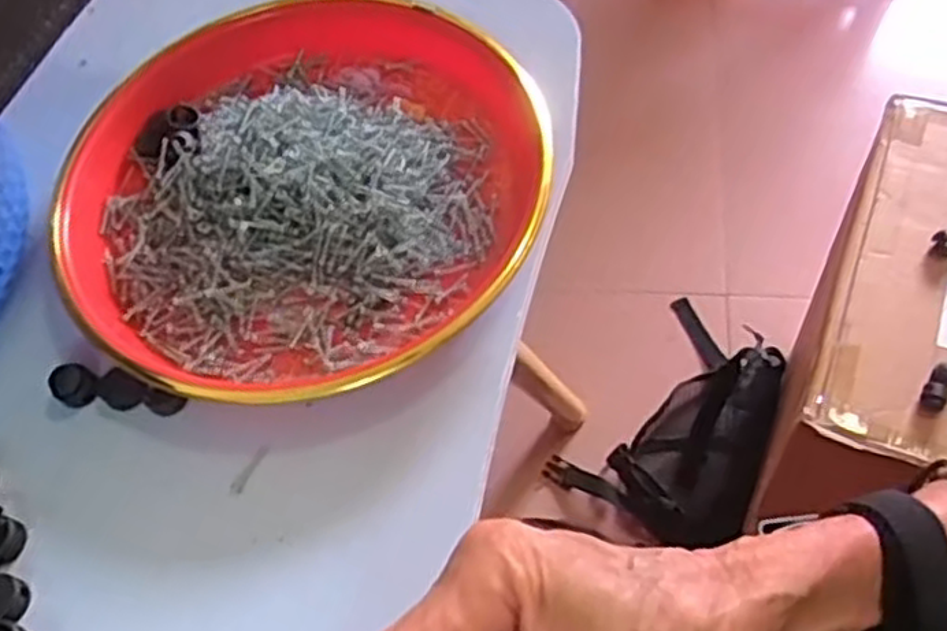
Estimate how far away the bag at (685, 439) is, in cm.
102.6
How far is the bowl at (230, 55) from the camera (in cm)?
39.6
